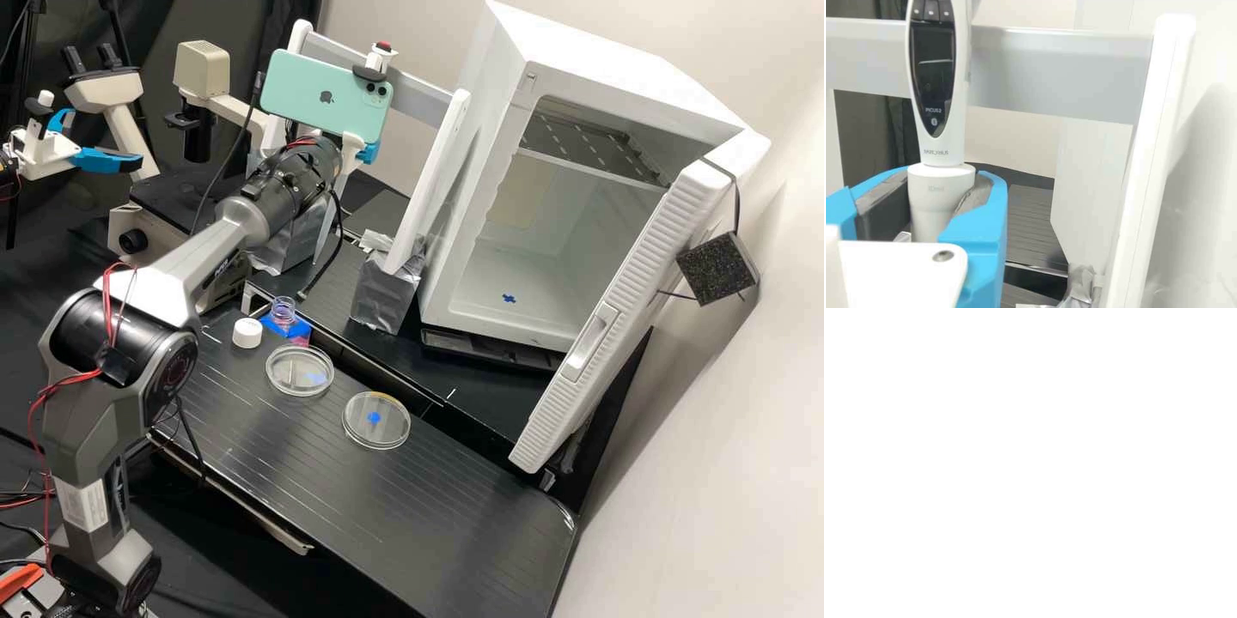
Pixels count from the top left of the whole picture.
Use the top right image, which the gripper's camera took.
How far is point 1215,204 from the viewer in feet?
0.604

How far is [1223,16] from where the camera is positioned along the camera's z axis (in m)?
0.172

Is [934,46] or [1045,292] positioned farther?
[1045,292]

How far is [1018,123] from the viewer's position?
1042 millimetres

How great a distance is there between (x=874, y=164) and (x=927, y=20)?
1.167 meters

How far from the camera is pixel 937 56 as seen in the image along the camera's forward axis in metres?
0.102

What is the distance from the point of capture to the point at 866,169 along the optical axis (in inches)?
42.55

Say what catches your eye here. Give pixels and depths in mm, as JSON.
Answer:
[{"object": "pipette", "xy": [937, 70], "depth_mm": 103}]

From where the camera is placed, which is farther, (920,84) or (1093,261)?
(1093,261)

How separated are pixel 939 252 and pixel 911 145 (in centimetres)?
123.0

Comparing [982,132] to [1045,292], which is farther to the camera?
[982,132]

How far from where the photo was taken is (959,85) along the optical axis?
0.345 feet

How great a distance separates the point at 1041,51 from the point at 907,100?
1.119 metres

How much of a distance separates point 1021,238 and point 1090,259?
218 mm

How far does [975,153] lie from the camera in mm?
1167

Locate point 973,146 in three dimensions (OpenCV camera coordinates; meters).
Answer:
(-0.252, -0.030, 1.160)

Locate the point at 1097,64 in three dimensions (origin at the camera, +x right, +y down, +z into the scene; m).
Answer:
(0.036, -0.052, 0.162)

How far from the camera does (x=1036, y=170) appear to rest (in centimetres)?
107.9
